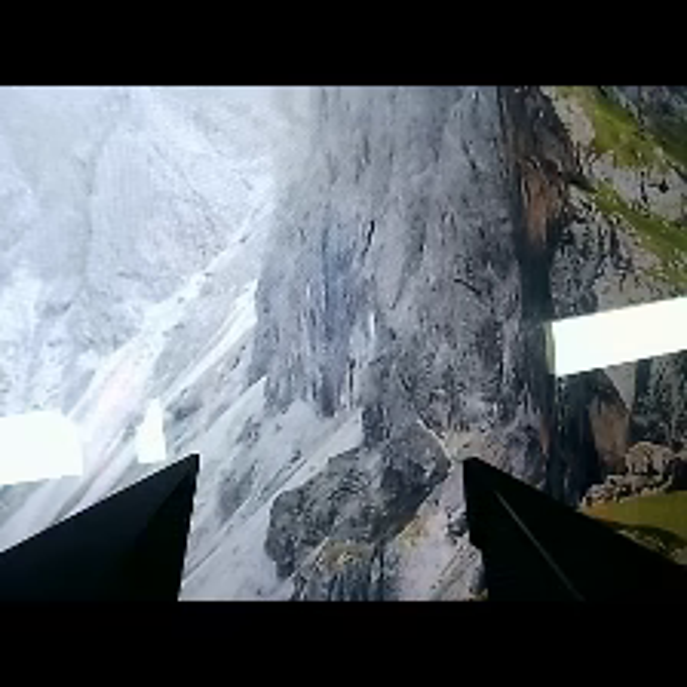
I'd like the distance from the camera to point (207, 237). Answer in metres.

approximately 0.378 m

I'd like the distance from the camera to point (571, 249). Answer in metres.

approximately 0.423 m

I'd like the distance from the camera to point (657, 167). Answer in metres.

approximately 0.428 m

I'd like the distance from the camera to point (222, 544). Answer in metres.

approximately 0.403 m

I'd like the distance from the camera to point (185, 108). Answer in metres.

approximately 0.366 m

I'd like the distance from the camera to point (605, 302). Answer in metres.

approximately 0.434 m

